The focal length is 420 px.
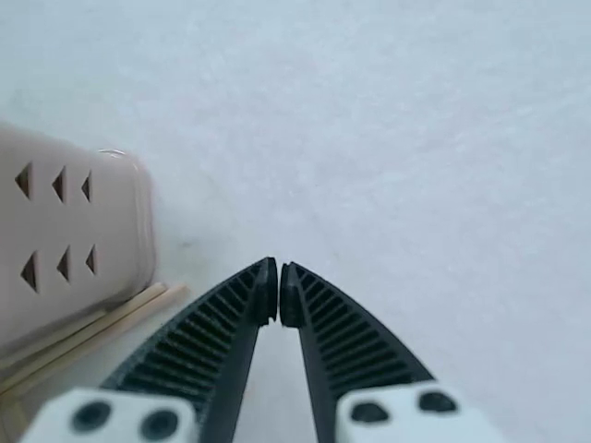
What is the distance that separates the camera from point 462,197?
191mm

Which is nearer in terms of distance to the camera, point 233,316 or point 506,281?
point 233,316

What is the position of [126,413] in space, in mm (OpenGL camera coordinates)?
(-29, -35, -75)

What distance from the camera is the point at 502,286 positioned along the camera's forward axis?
189 millimetres

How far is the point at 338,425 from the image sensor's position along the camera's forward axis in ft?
0.25

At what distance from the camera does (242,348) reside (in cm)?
10.9

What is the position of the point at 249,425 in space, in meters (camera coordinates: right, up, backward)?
(-0.019, -0.099, -0.199)

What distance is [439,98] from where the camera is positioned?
0.19 m

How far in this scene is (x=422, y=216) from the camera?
192 mm

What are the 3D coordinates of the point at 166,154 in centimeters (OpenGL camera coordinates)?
(-6.1, 3.0, -20.5)

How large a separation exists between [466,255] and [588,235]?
5.3 cm

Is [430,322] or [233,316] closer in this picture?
[233,316]

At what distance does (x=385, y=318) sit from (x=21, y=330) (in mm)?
142

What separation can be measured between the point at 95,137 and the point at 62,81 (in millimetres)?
34

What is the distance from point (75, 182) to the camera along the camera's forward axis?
15.1cm

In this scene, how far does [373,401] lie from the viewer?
0.257 ft

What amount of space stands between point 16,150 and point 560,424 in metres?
0.24

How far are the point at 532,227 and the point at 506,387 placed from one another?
0.237 feet

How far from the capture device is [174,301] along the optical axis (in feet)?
0.67

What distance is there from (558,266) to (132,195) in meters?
0.20
